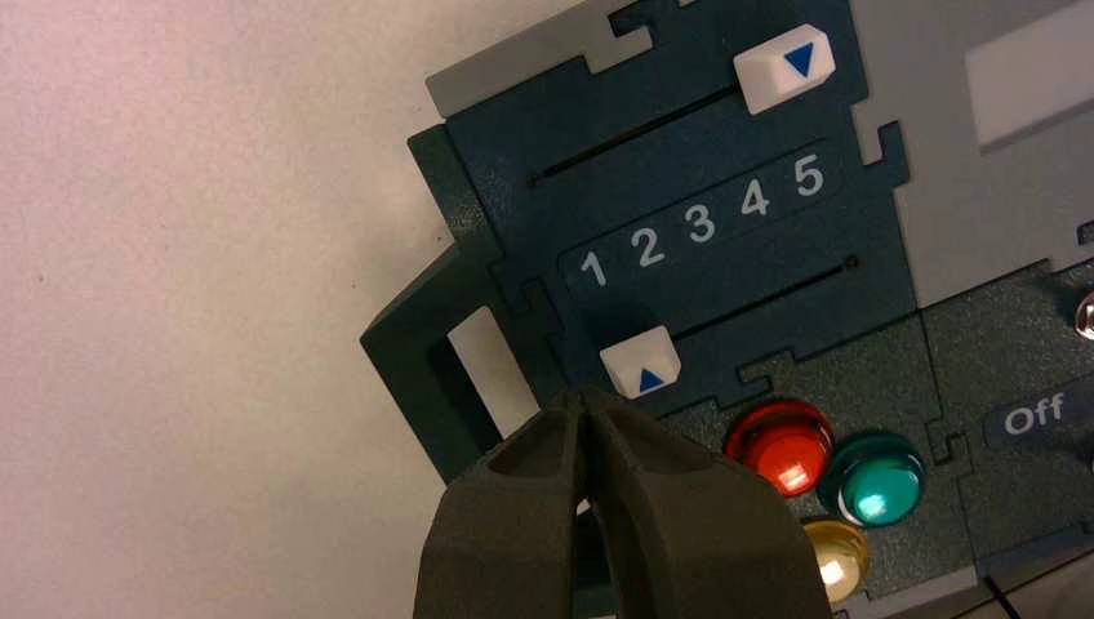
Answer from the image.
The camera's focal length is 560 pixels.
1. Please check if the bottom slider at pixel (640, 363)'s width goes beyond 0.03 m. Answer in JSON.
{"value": false}
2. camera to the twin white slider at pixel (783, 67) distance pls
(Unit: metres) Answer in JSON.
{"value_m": 0.120}
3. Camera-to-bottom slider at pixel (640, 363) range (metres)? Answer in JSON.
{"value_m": 0.145}
